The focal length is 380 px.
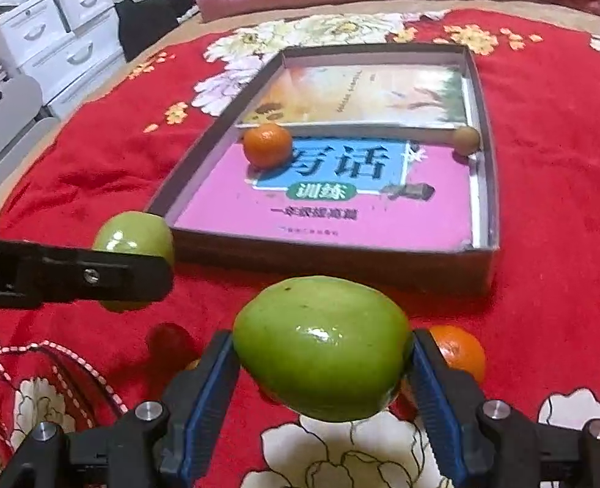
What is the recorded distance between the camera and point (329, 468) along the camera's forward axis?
0.151 meters

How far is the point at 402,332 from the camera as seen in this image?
0.102m

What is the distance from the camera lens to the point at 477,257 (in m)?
0.168

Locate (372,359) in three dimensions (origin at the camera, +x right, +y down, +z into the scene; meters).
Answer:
(0.018, 0.030, 0.092)

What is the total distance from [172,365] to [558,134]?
33.5cm

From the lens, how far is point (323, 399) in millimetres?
92

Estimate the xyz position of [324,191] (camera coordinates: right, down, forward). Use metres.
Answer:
(0.018, -0.037, 0.267)

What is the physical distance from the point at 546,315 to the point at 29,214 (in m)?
0.488

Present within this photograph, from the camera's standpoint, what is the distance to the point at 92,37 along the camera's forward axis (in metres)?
1.226

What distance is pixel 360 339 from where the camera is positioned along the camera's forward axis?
0.093 metres

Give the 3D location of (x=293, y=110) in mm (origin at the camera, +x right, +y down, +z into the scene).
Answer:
(-7, -126, 339)

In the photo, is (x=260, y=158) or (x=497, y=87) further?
(x=497, y=87)

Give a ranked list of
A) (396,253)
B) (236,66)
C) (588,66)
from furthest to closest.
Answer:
(236,66), (588,66), (396,253)

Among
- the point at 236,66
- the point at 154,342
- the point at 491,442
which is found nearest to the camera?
the point at 491,442

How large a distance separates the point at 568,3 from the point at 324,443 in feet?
2.829

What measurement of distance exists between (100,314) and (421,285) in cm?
21.7

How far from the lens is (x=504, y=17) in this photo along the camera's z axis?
0.410 meters

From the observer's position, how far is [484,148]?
9.40 inches

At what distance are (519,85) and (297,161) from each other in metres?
0.240

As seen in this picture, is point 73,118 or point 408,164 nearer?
point 408,164

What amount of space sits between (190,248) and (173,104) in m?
0.275

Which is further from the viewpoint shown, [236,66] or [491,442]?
[236,66]

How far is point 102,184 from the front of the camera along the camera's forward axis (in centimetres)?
37.9
